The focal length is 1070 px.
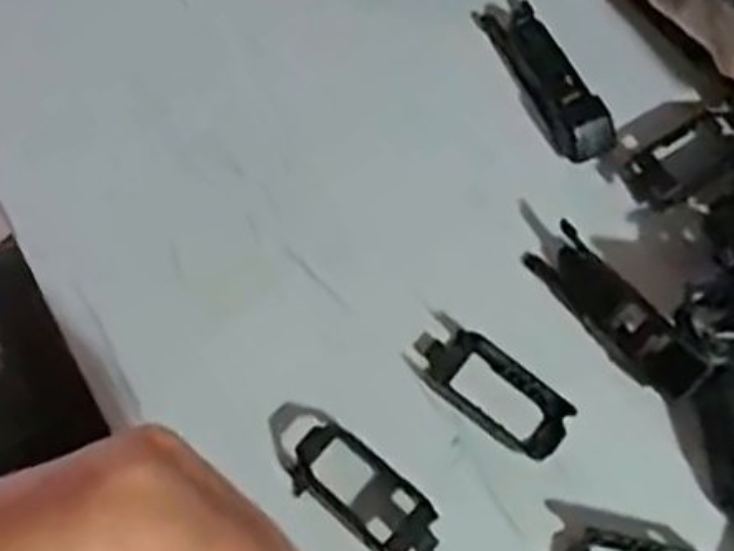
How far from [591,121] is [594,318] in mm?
71

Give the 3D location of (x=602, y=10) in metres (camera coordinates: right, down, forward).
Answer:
(0.090, -0.101, 0.409)

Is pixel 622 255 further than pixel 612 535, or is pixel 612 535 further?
pixel 622 255

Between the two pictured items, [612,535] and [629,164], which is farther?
[629,164]

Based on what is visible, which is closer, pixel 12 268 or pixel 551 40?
pixel 551 40

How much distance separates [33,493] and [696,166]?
0.885 feet

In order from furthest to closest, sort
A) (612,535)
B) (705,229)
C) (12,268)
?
(12,268) > (705,229) > (612,535)

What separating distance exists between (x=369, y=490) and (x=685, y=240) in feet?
0.467

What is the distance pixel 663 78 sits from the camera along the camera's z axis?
0.404m

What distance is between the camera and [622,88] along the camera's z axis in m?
0.401

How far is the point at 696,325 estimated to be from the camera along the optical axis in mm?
345

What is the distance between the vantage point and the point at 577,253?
0.367m

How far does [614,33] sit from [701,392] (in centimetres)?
14.2

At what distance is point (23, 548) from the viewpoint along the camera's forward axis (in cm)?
21.8

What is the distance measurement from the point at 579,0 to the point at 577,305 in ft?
0.398

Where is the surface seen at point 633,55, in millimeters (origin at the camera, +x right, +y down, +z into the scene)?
(101, -83, 406)

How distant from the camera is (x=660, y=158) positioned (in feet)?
1.288

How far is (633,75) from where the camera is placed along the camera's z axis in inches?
15.90

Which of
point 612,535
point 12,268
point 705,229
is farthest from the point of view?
point 12,268

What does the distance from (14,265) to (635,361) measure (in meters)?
0.286

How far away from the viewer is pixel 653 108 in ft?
1.318

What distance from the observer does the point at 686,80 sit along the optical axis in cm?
40.4

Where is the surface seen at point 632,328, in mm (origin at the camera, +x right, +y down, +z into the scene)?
(88, 18, 362)
